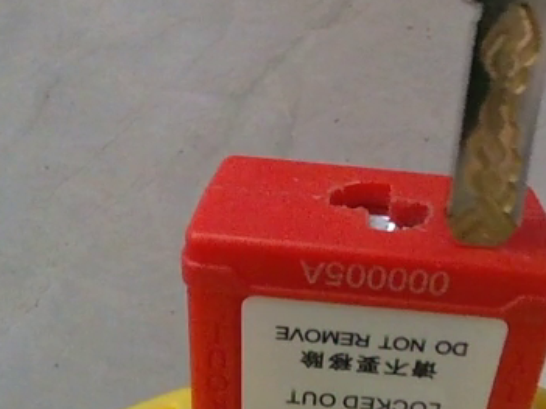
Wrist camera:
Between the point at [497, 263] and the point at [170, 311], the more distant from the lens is the point at [170, 311].
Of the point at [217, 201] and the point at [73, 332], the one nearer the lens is the point at [217, 201].
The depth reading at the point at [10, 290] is 11.1 inches.
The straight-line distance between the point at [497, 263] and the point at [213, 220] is 1.1 inches.
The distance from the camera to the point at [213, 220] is 2.4 inches.
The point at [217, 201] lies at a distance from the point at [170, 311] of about 8.0 inches.
